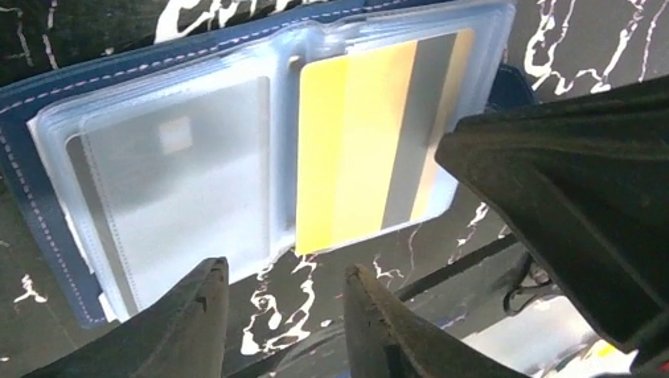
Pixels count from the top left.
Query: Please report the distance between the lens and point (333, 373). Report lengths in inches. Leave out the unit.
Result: 14.9
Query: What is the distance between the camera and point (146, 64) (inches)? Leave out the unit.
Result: 5.3
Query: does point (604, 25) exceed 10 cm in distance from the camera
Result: Yes.
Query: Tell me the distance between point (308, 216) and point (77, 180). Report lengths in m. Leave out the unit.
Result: 0.082
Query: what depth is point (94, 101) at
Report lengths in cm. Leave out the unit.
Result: 12.8
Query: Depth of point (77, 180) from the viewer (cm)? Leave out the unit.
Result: 13.8
